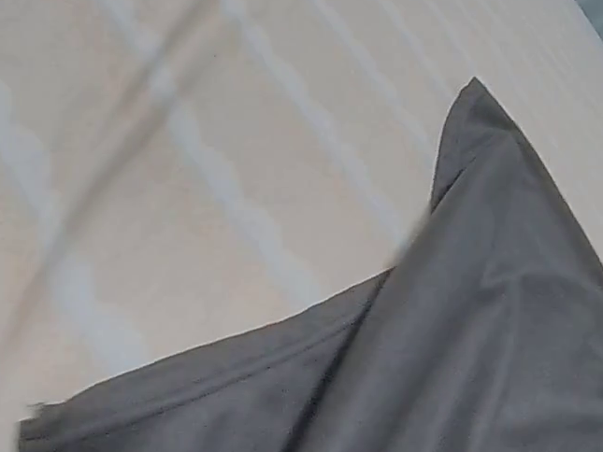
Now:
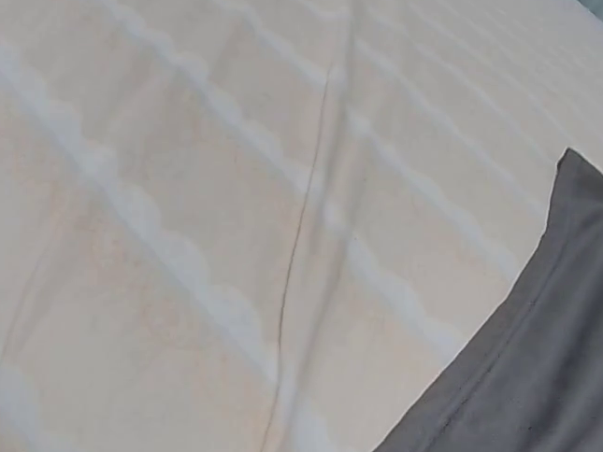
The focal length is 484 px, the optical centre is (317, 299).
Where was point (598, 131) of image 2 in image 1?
[516, 79]
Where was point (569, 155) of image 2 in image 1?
[472, 86]
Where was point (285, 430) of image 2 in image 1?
[45, 273]
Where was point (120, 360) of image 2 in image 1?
out of view
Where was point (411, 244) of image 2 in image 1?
[248, 125]
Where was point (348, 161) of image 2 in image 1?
[204, 33]
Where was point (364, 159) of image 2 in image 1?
[223, 35]
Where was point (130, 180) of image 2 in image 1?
out of view
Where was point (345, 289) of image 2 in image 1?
[154, 152]
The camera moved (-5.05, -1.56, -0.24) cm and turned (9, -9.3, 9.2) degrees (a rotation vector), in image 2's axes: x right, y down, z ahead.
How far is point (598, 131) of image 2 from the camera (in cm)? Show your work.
Same point in image 1: (516, 79)
Lens distortion: too large to triangulate
Estimated depth ≈ 44.7 cm
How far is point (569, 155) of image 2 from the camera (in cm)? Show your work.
Same point in image 1: (472, 86)
Lens distortion: too large to triangulate
Estimated depth ≈ 34.7 cm
